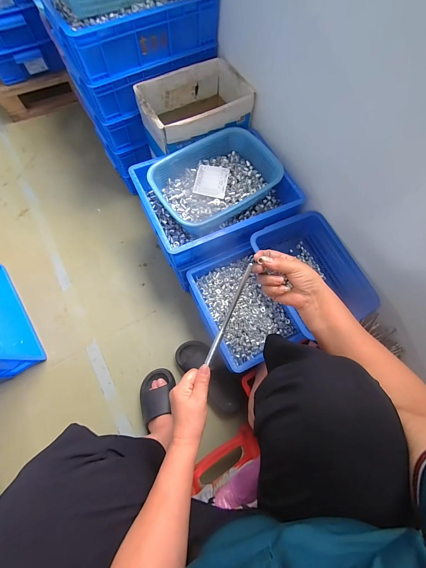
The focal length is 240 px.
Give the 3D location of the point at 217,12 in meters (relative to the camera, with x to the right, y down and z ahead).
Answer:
(0.012, -0.751, 0.672)

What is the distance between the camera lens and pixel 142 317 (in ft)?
2.746

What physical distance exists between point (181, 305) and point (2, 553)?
2.041ft

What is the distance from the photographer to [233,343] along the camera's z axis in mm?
653

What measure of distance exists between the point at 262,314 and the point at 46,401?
74.6cm

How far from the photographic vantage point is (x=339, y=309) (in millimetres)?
387

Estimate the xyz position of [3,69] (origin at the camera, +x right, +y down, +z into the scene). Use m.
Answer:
(-0.871, -0.892, 1.008)

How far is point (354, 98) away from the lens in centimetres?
49.7

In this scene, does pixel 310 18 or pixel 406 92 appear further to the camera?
pixel 310 18

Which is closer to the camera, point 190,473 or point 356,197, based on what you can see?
point 190,473

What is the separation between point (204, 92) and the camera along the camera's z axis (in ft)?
2.628

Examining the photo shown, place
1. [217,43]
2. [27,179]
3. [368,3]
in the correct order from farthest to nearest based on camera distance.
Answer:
[27,179], [217,43], [368,3]

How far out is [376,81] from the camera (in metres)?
0.450

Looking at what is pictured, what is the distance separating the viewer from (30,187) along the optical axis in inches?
39.49

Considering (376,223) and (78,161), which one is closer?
(376,223)

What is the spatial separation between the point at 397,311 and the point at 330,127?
18.83 inches

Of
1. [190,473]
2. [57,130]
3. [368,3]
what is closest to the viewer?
[190,473]

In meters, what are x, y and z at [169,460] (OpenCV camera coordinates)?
(-0.065, 0.264, 0.364)

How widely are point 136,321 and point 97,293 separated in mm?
182

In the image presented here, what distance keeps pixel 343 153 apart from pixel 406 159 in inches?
5.49

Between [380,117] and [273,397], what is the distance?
0.555 m

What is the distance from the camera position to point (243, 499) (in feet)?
1.550

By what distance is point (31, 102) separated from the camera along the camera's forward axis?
1127mm
